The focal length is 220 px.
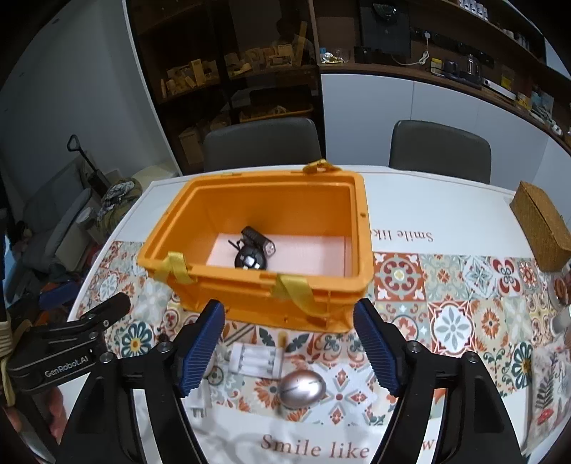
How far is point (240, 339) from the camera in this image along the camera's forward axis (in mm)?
314

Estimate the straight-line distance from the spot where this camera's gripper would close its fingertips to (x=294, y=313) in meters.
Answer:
0.173

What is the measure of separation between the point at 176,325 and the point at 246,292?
206 millimetres

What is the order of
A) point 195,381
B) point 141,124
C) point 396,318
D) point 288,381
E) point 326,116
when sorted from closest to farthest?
point 195,381, point 288,381, point 396,318, point 326,116, point 141,124

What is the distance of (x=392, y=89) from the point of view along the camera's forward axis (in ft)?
2.148

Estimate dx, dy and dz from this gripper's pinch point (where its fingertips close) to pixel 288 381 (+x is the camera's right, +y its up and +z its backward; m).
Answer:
(-0.001, -0.136, -0.115)

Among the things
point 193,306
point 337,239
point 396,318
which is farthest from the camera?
point 337,239

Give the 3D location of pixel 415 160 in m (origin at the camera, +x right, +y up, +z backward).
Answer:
(0.365, 0.245, -0.523)

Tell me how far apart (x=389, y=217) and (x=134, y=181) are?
1489 mm

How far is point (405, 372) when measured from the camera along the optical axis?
0.205 ft

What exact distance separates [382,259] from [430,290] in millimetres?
106

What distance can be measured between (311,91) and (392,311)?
1338 mm

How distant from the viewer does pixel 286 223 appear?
15.47 inches

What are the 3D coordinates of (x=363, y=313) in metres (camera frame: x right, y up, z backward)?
(0.037, -0.033, -0.100)

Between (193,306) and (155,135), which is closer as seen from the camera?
(193,306)

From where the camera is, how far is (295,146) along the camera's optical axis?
0.617m

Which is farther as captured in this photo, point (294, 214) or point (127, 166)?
point (127, 166)

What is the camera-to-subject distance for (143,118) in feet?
3.802

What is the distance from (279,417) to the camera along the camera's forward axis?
0.232 m

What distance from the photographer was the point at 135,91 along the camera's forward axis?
970 mm

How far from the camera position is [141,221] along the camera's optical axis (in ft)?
1.832

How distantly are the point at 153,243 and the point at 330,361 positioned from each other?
0.302 meters

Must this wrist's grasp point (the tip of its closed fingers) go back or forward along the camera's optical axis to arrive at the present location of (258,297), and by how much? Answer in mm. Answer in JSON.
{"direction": "forward", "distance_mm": 136}

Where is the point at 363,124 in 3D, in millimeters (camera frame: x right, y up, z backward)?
(321, 521, -802)

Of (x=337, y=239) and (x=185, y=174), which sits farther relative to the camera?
(x=185, y=174)

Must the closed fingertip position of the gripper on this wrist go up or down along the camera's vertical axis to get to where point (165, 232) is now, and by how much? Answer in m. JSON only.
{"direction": "up", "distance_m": 0.057}

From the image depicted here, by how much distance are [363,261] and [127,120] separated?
6.148 ft
